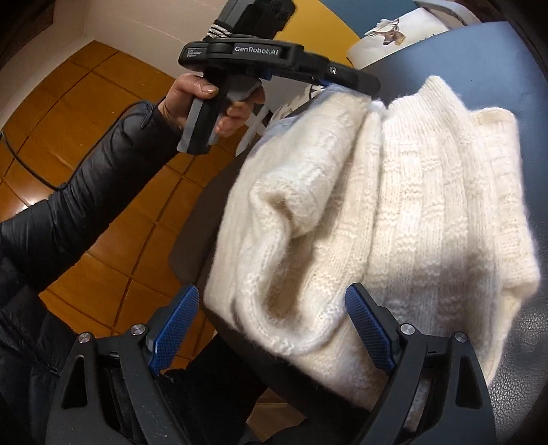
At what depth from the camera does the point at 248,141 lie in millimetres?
1188

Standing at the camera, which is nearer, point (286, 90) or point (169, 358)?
point (169, 358)

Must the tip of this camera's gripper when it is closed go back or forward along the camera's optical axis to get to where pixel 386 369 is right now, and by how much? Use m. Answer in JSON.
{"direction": "back", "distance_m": 0.069}

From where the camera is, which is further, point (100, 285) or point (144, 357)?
point (100, 285)

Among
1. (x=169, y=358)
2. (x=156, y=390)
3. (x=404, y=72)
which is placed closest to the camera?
(x=156, y=390)

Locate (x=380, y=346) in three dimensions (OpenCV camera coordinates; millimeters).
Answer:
(46, 49, 71)

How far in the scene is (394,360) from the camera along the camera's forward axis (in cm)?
5.9

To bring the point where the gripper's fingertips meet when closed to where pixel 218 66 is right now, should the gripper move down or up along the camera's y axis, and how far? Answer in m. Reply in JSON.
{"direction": "up", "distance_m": 0.195}

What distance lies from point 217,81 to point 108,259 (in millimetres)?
1323

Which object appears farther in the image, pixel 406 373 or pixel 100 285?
pixel 100 285

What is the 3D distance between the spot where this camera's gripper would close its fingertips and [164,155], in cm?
24.3

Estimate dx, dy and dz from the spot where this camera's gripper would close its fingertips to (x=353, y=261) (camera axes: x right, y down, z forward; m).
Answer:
(0.054, -0.015, 0.005)

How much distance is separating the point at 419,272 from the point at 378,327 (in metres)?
0.058

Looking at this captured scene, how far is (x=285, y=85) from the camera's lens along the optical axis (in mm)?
1079

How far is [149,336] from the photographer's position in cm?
6.8

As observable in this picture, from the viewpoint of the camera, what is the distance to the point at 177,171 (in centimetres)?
138.1

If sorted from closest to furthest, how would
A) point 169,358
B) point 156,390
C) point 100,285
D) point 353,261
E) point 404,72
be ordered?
point 156,390
point 169,358
point 353,261
point 404,72
point 100,285

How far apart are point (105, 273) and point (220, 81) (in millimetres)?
1348

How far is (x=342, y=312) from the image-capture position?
0.400 ft

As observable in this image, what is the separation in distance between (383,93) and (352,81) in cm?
16.4

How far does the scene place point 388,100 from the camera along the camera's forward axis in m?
0.228

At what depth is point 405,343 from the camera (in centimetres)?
6.3

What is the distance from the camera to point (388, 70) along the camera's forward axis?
0.871ft

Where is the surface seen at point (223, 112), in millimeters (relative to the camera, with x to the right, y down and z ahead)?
(-54, -130, 204)

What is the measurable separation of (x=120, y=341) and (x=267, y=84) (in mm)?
1444

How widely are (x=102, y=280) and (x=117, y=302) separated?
163mm

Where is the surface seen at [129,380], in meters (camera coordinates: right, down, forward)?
(-0.046, 0.049, 0.044)
